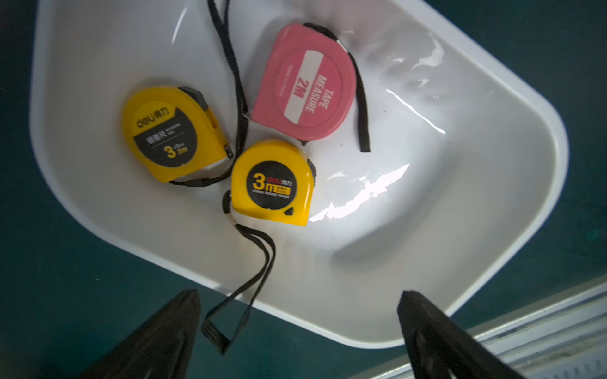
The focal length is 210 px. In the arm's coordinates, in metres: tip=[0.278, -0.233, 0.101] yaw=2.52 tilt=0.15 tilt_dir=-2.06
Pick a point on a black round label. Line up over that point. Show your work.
Black round label: pixel (270, 179)
Spot straight below the gripper: (302, 230)
Error right in the picture ~ -0.021 m
Error up in the picture ~ 0.036 m
Picture right, in the arm's axes = (cos(yaw), sin(yaw)) = (cos(2.52), sin(2.52)) = (-0.813, 0.582)
Picture up, in the arm's axes = (-sin(yaw), cos(yaw)) = (-0.582, -0.813)
Move = error right * picture right + error up * picture up = -0.021 * (-0.813, 0.582) + 0.036 * (-0.582, -0.813) = (-0.004, -0.041) m
New position = tip + move = (0.278, -0.233) + (-0.004, -0.041) = (0.274, -0.274) m
Length of the move = sqrt((-0.004)**2 + (-0.041)**2) = 0.041 m
Lined up before the move (within 0.02 m)? 0.041 >= 0.02, so no
